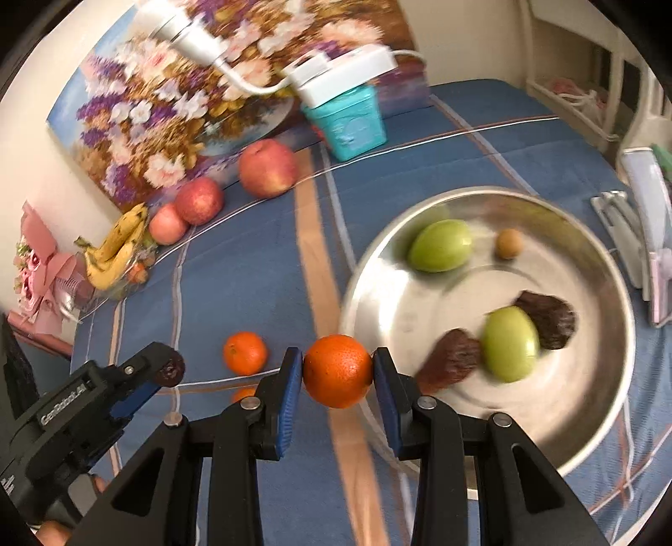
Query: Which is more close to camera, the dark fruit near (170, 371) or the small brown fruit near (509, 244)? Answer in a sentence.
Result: Weighing the dark fruit near (170, 371) against the small brown fruit near (509, 244) for camera distance, the nearer is the dark fruit.
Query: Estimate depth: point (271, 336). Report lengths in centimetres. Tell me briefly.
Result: From the lens, point (271, 336) is about 22.6cm away.
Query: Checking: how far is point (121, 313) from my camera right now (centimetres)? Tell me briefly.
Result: Point (121, 313) appears at a camera distance of 35.9cm.
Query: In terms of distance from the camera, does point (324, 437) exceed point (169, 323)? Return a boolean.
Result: false
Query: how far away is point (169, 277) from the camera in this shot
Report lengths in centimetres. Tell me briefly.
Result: The scene depth at point (169, 277) is 32.7cm.
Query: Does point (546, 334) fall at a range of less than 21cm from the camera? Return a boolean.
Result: true
